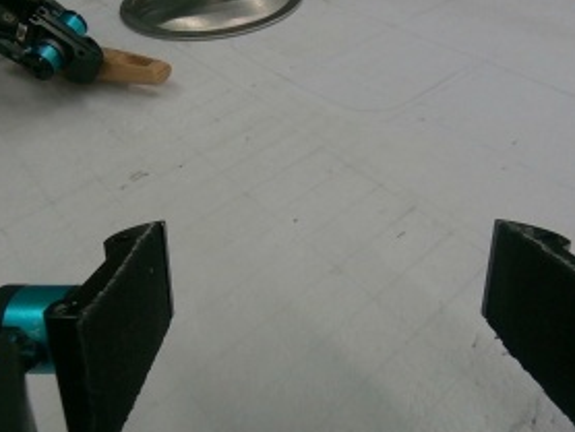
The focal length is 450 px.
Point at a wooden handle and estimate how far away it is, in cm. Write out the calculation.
Pixel: (127, 69)
Endpoints: (105, 64), (167, 78)
Span in the image = sqrt((167 - 105)^2 + (78 - 64)^2) = 64 px
Actual span: about 3.9 cm
Distance from the camera = focal length * actual span / span in the image = 450 * 3.9 / 64 = 27.4 cm
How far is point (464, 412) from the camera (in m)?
0.138
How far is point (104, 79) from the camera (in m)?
0.273
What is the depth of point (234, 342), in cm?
15.9
